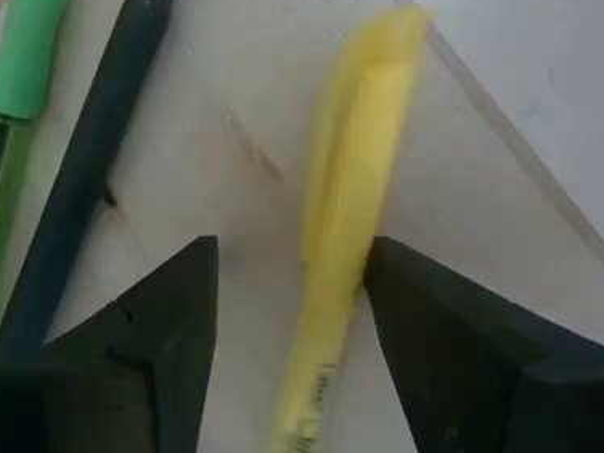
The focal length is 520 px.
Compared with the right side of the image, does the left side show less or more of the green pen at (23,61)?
More

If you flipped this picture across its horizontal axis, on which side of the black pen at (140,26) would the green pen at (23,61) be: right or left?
Left

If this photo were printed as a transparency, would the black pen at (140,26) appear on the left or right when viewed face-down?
Right

